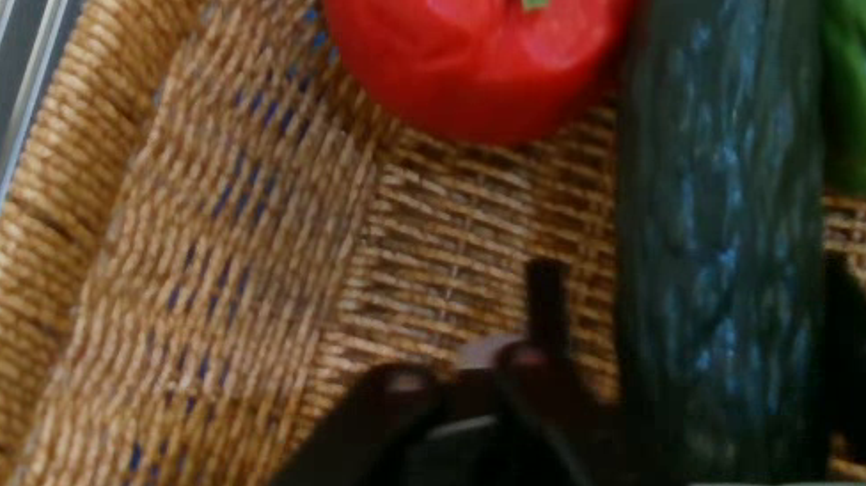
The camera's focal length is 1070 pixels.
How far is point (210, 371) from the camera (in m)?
0.236
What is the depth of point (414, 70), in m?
0.202
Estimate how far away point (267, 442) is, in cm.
23.9
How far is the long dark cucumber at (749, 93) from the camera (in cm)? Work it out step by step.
Actual size ≈ 3.2 cm
Endpoints: (624, 95), (819, 93)
Size in the image = √((819 - 624)² + (95 - 93)²) = 195 px
Depth = focal length · actual size / size in the image = 1070 · 3.2 / 195 = 17.6 cm
